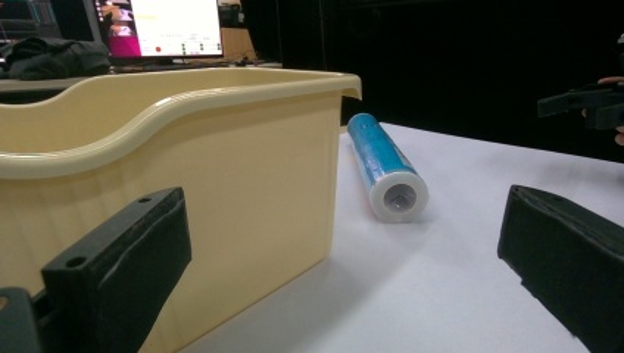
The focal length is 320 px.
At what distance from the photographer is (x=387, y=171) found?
1.087ft

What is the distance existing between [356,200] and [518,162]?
304 mm

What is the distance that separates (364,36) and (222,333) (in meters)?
1.047

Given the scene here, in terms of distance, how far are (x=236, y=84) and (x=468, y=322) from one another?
0.962ft

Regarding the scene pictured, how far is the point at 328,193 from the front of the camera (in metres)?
0.258

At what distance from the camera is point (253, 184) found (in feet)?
0.657

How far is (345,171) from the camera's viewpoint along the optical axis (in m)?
0.475

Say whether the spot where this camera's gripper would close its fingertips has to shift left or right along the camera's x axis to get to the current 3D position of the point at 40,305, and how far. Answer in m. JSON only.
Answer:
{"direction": "left", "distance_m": 0.055}

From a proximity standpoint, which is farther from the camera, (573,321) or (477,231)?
(477,231)

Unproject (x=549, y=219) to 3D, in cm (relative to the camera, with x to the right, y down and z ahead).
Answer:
(5.5, 1.0, 7.4)

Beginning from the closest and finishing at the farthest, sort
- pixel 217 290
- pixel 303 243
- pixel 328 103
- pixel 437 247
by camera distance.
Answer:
pixel 217 290 < pixel 328 103 < pixel 303 243 < pixel 437 247

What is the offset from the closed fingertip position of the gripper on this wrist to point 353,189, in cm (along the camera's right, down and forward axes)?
(4.5, 0.9, 30.8)

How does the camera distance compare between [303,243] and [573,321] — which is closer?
[573,321]

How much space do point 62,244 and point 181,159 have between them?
61mm

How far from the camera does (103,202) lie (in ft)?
0.463

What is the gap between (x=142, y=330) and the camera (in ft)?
0.220

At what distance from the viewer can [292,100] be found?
0.661ft

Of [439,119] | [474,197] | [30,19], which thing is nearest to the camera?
[474,197]

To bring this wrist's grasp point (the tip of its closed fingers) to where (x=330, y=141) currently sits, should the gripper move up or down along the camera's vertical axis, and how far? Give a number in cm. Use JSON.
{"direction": "up", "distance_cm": 3.4}

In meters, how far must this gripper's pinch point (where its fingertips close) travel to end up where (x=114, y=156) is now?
0.093

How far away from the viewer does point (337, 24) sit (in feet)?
3.691

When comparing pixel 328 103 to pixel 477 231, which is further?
pixel 477 231

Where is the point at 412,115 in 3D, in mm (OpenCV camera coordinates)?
(317, -194, 1006)

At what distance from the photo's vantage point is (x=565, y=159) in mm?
520

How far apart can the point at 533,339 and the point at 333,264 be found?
0.487ft

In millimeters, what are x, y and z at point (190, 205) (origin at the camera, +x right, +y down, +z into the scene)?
(-66, 15, 174)

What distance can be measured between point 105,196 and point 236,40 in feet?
4.975
